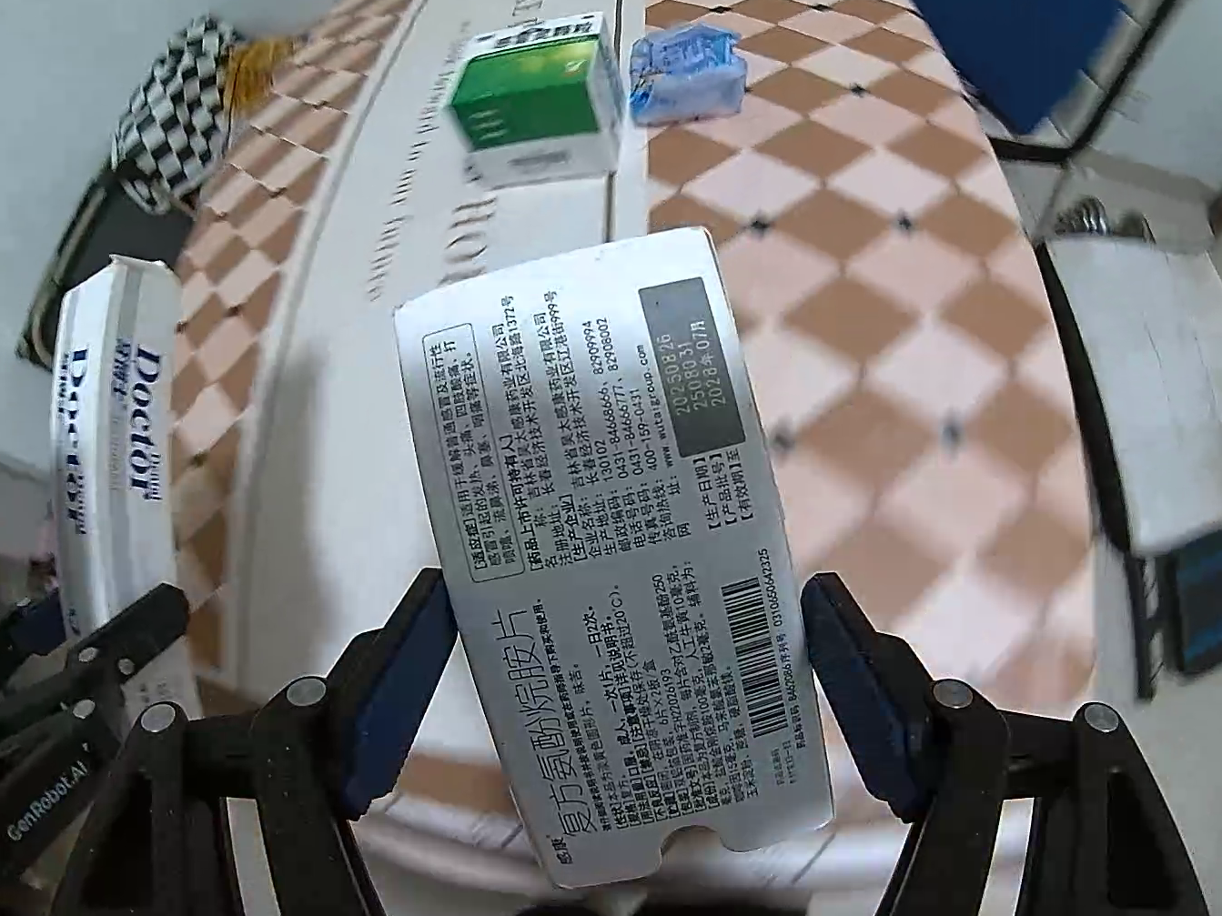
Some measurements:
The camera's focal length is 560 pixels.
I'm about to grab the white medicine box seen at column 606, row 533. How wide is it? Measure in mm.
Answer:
70 millimeters
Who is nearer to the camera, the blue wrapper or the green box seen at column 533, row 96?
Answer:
the green box
